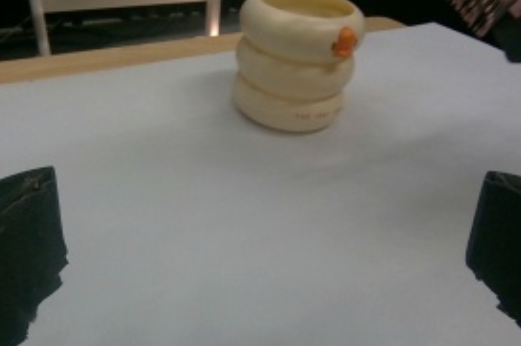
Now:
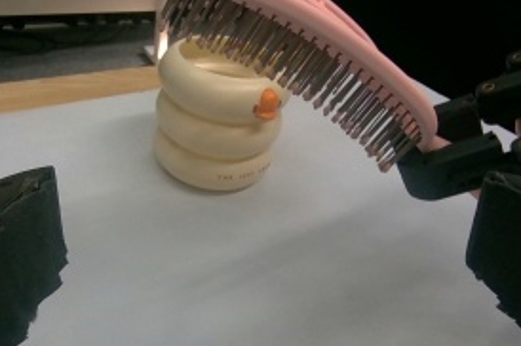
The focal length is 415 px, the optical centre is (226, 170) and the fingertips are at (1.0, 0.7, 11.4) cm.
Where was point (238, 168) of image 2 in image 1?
[315, 107]
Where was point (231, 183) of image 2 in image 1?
[307, 123]
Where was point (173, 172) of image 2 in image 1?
[252, 115]
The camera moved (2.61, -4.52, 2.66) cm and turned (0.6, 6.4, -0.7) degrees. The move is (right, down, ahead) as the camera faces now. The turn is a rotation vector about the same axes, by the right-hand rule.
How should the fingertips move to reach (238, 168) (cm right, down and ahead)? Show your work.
Match in image 1: (315, 107)
Lens distortion: small
Corrected for the turn = (315, 107) rotated by (-0.6, -6.4, 0.7) degrees = (268, 113)
Shift in y = 113 - 168 = -55 px
Pixels from centre = 113 - 170 = -57 px
Depth = (focal length * move down - pixels from centre * move ahead) / shift = (415 * (-4.52) - (-57) * 2.66) / (-55) = (-1875.8 - (-151.62)) / (-55) = -1724.18 / (-55) = 31.3 cm
Right of the camera = (x - centre x) * depth / focal length = (238 - 226) * 31.3 / 415 = 0.9 cm
Down from the camera = (y - centre y) * depth / focal length = (168 - 170) * 31.3 / 415 = -0.2 cm
From the fingertips = (right, down, depth) - fingertips = (0.9, -0.2, 31.3) - (1.0, 0.7, 11.4) = (-0.1, -0.9, 19.9) cm
If I closed now, would that point be between the fingertips? no
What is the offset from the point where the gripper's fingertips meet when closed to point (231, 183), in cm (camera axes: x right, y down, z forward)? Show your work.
Match in image 1: (307, 123)
Lens distortion: small
Corrected for the turn = (307, 123) rotated by (-0.6, -6.4, 0.7) degrees = (260, 129)
Shift in y = 129 - 183 = -54 px
Pixels from centre = 129 - 170 = -41 px
Depth = (focal length * move down - pixels from centre * move ahead) / shift = (415 * (-4.52) - (-41) * 2.66) / (-54) = (-1875.8 - (-109.06)) / (-54) = -1766.74 / (-54) = 32.7 cm
Right of the camera = (x - centre x) * depth / focal length = (231 - 226) * 32.7 / 415 = 0.4 cm
Down from the camera = (y - centre y) * depth / focal length = (183 - 170) * 32.7 / 415 = 1.0 cm
From the fingertips = (right, down, depth) - fingertips = (0.4, 1.0, 32.7) - (1.0, 0.7, 11.4) = (-0.6, 0.3, 21.3) cm
If I closed now, would that point be between the fingertips? no
